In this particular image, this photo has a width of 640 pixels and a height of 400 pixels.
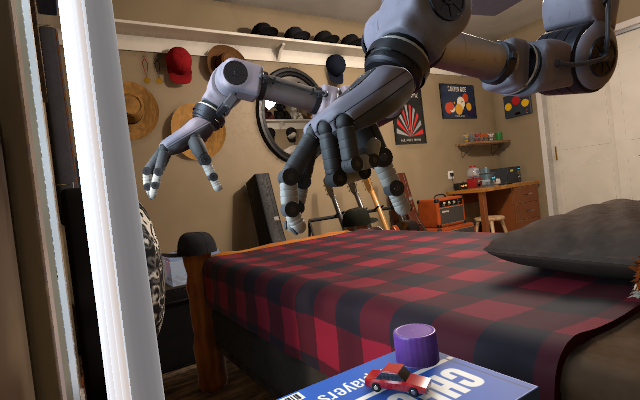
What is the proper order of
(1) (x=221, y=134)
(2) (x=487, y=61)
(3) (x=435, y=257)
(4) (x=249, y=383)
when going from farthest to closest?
(1) (x=221, y=134)
(4) (x=249, y=383)
(3) (x=435, y=257)
(2) (x=487, y=61)

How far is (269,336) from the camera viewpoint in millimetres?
1336

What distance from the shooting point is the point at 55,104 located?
7.111 feet

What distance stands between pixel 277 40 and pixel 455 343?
2917mm

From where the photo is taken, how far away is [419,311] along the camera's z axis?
2.627 ft

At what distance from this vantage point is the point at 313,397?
1.578 ft

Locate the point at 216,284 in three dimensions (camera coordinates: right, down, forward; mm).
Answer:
(-450, 367, 1778)

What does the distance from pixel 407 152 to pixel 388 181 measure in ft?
12.35

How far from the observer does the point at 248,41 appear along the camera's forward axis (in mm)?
3100

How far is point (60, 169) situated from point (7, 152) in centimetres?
217.6

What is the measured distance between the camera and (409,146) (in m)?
4.08

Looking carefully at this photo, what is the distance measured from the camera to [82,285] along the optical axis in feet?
6.03

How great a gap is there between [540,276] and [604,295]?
0.20 m

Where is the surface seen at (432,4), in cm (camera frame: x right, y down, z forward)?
(10.6, -18.4, 38.6)

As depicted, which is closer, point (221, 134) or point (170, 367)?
point (170, 367)

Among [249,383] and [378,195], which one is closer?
[249,383]

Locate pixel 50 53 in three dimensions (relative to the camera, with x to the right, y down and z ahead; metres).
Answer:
(-1.438, -0.782, 2.182)

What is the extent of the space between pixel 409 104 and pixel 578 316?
11.953ft

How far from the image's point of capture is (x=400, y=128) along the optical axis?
13.181ft

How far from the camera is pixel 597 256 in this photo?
30.89 inches

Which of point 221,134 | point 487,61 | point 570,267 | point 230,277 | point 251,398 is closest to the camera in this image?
point 487,61

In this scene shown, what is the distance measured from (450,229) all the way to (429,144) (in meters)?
0.99

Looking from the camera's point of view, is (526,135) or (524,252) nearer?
(524,252)
